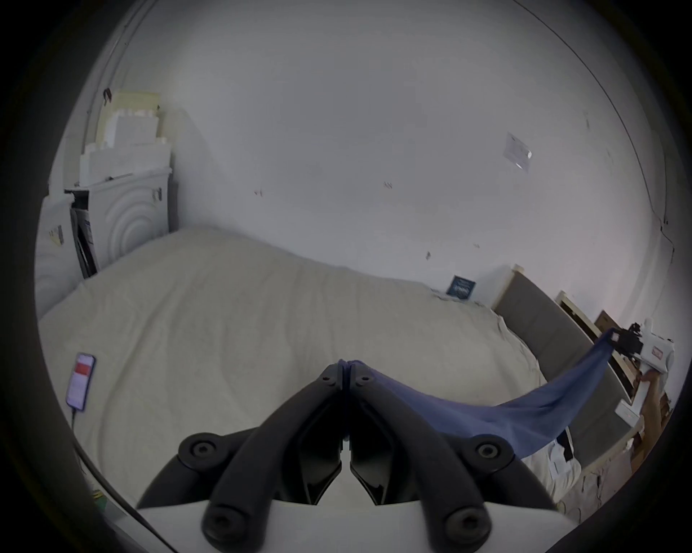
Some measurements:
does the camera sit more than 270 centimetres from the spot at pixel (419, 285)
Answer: no
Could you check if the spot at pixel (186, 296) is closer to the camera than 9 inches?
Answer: no
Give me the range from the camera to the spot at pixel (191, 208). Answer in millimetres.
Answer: around 1008 millimetres
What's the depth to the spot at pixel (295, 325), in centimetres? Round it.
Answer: around 60 centimetres
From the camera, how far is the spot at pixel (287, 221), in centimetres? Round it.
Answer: around 104 centimetres
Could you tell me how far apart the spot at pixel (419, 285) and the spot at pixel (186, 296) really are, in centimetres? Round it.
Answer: around 112 centimetres
